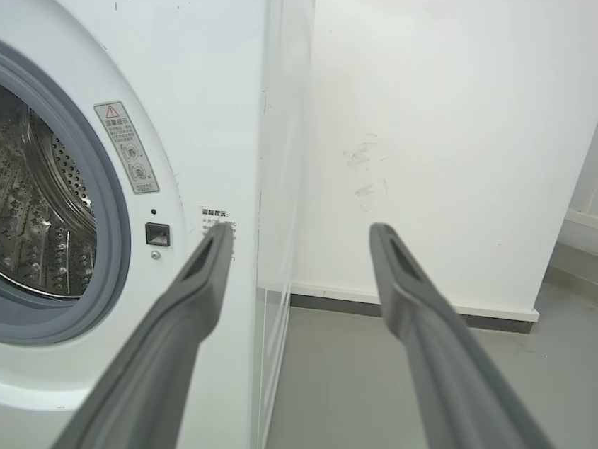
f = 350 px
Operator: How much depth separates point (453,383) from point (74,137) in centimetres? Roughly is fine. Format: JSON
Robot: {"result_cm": 24}
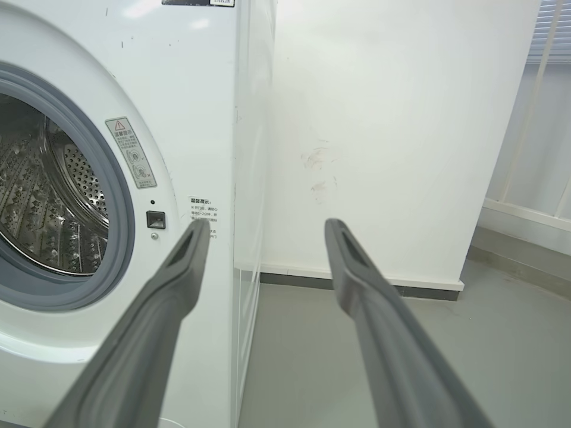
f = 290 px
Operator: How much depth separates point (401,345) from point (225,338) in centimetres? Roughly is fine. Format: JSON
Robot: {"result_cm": 33}
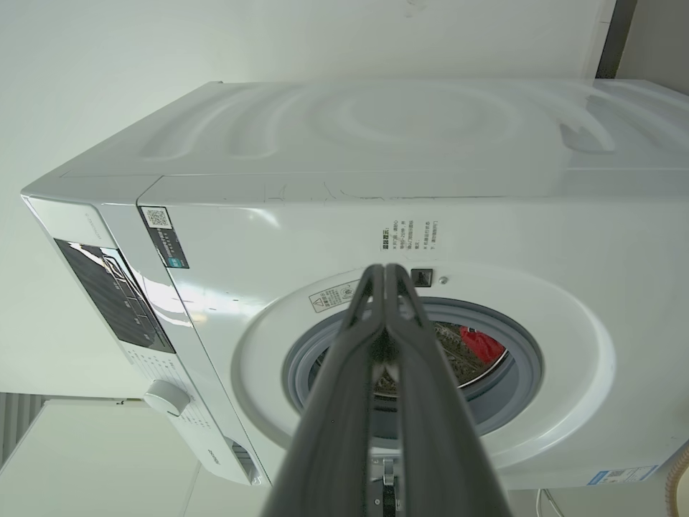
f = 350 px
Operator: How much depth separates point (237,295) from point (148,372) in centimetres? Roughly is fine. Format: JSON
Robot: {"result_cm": 13}
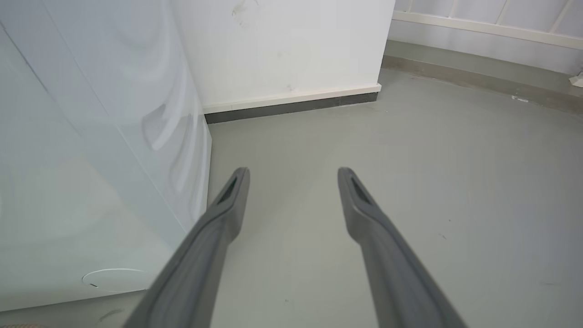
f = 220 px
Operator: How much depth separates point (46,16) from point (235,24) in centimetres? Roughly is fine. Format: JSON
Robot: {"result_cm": 53}
